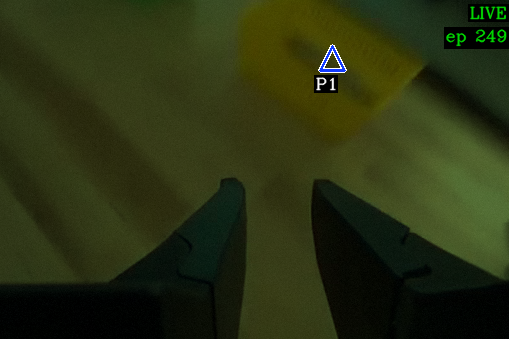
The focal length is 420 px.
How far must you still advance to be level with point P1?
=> 0.347 m
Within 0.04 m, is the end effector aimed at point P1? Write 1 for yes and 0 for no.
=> 0
